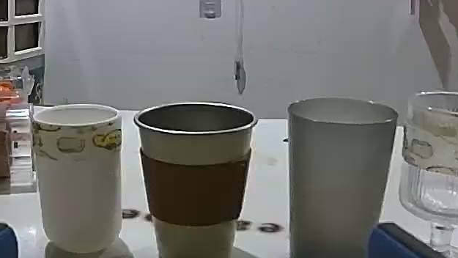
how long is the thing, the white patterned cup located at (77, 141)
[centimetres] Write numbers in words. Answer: eleven centimetres
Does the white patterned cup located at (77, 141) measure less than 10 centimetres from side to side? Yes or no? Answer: yes
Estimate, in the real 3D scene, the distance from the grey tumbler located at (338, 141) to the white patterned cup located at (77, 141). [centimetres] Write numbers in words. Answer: seventeen centimetres
